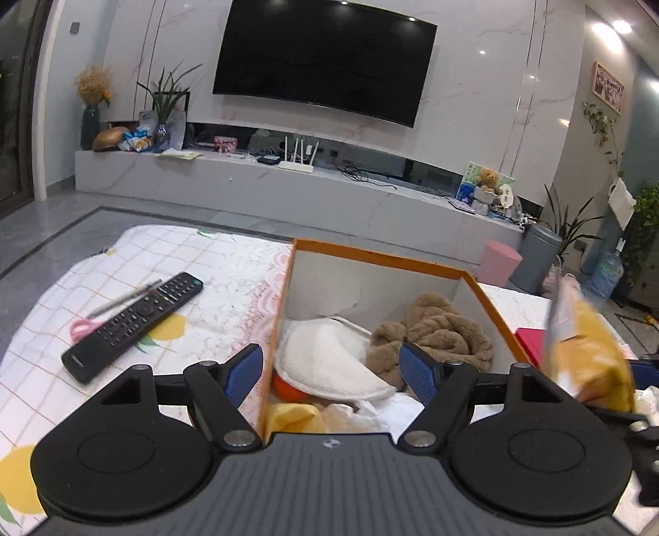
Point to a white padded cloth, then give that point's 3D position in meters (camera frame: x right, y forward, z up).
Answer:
[325,367], at (-0.005, 0.261, -0.077)

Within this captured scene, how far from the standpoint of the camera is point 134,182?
1575 mm

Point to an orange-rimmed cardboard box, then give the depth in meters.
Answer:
(383, 258), 0.348 meters

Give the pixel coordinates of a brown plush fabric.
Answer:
(437, 326)

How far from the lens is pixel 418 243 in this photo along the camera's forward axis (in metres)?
1.730

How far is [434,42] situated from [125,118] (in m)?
2.045

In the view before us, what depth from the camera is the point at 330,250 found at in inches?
13.49

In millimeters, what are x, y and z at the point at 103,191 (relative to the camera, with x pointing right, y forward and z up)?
(-1526, 1596, 583)

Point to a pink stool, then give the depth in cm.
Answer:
(501, 260), 138.9 cm

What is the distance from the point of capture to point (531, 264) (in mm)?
1560

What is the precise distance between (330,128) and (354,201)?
47.4cm

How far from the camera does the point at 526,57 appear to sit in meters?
1.290

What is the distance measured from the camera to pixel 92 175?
1536mm

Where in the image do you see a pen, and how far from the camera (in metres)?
(124, 297), 0.351 metres

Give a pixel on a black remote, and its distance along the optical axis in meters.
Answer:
(132,326), 0.301 meters

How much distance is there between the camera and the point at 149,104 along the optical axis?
60.17 inches

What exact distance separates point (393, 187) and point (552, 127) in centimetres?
127.0

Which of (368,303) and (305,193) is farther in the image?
(305,193)

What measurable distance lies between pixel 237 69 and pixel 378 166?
40.42 inches

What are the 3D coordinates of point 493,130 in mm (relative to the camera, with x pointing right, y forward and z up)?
(1017, 1580, 926)

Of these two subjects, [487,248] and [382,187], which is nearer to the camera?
[487,248]

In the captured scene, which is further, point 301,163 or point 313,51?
point 301,163

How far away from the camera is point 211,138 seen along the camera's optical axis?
1713mm
